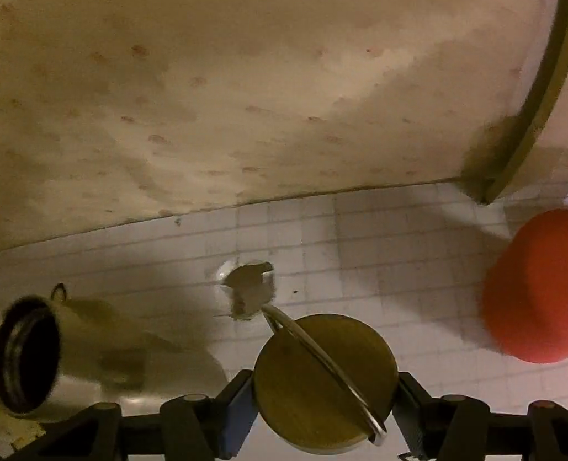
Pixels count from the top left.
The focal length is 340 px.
Prompt: Let me know the depth of the cap located at column 312, row 381.
A. 108 millimetres B. 51 millimetres
Response: A

Prompt: quick check: point column 449, row 307 or point column 217, row 64 closer to cam?
A. point column 217, row 64 B. point column 449, row 307
Response: A

Prompt: How far do you reckon the cap located at column 312, row 381 is from point column 211, row 108?
A. 242 millimetres B. 151 millimetres
Response: B

Prompt: camera distance: point column 539, row 92 less than point column 530, row 37?
A. Yes B. No
Response: B

